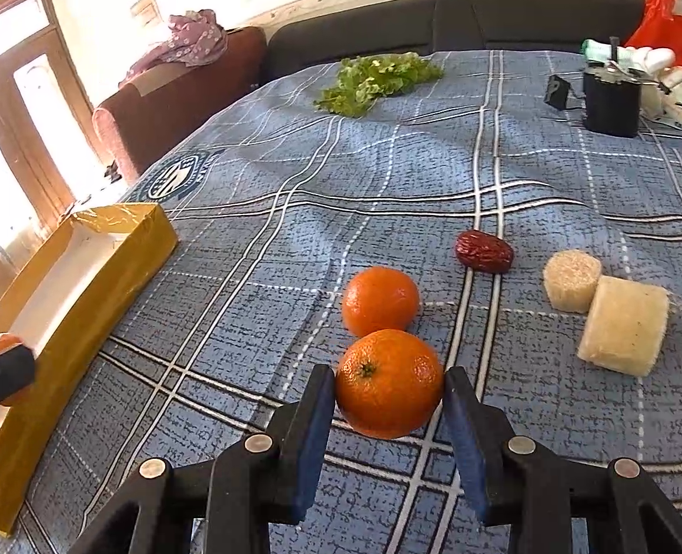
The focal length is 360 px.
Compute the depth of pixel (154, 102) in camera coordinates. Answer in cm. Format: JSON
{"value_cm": 117.8}
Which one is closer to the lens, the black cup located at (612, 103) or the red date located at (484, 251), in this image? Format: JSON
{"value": "red date"}
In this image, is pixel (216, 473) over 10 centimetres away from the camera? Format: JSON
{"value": false}
